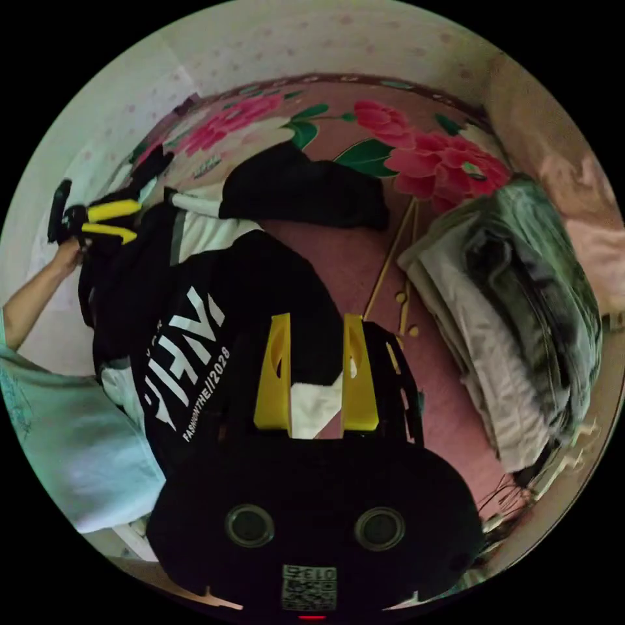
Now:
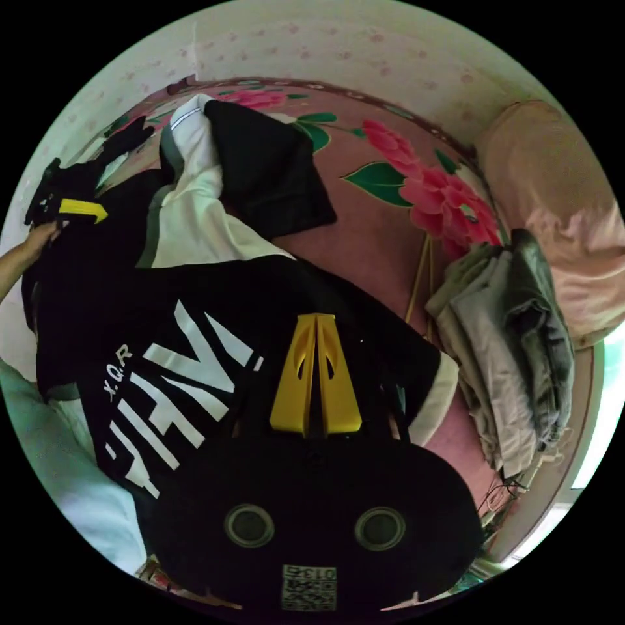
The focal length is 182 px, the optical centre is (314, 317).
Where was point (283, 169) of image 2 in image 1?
[269, 173]
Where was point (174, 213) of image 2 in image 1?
[199, 220]
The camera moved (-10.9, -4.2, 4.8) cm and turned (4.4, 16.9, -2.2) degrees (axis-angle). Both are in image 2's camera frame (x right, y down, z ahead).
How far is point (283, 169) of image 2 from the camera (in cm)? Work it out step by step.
In image 1: (269, 173)
Lens distortion: too large to triangulate
Depth ≈ 21.0 cm
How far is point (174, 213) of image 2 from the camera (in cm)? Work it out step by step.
In image 1: (199, 220)
Lens distortion: too large to triangulate
Depth ≈ 18.8 cm
